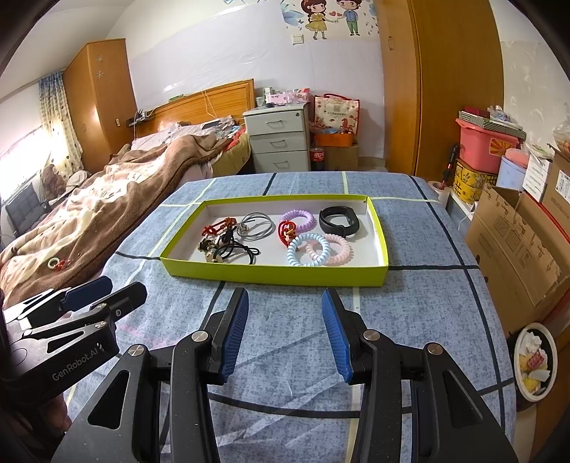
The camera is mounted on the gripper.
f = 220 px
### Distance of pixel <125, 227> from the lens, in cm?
around 56.1 centimetres

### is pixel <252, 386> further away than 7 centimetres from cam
yes

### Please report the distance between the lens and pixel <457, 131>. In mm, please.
around 714 millimetres

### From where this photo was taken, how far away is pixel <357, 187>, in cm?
around 39.7 centimetres

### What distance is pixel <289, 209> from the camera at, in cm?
around 34.9 centimetres

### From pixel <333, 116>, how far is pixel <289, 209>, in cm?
around 143.0 centimetres

